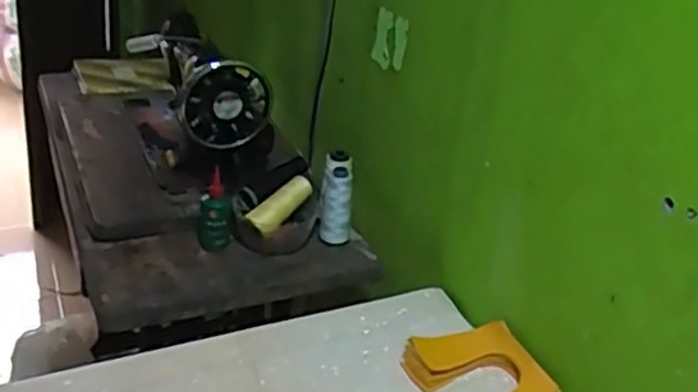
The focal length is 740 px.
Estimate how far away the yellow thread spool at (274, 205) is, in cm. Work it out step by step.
Opposite edges: (253, 228), (311, 183)
Real size: about 10.4 cm
Size in the image = sqrt((311 - 253)^2 + (228 - 183)^2) = 73 px
Depth = focal length * real size / size in the image = 740 * 10.4 / 73 = 105.4 cm
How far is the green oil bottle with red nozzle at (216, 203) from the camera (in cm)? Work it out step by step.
Opposite edges: (216, 165), (214, 251)
Real size: about 12.0 cm
Size in the image = sqrt((216 - 214)^2 + (251 - 165)^2) = 86 px
Depth = focal length * real size / size in the image = 740 * 12.0 / 86 = 103.3 cm
